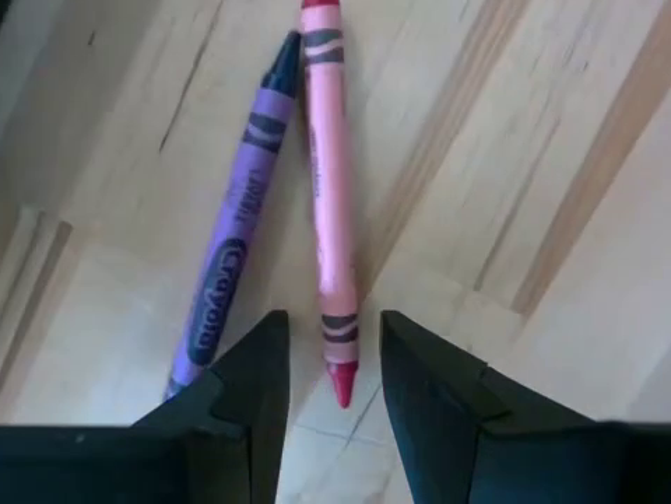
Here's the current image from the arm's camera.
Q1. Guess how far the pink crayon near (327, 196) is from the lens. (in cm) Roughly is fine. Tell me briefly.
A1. Looks like 10 cm.

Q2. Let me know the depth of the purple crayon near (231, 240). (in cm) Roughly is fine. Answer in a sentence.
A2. It's about 10 cm away.

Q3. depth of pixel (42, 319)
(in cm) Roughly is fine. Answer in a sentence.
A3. I'd say 9 cm.

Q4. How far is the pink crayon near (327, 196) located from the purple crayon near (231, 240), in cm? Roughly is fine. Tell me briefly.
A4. Somewhere around 2 cm.

